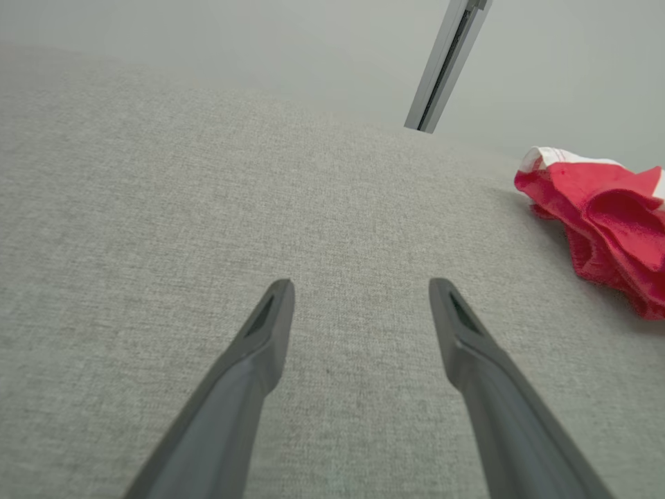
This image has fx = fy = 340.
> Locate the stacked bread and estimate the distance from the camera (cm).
The camera can't see the stacked bread from here.
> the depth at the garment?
18.2 centimetres
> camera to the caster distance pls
I can't answer that: there isn't a caster in the photo.
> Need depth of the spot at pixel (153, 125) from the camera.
24.5 centimetres
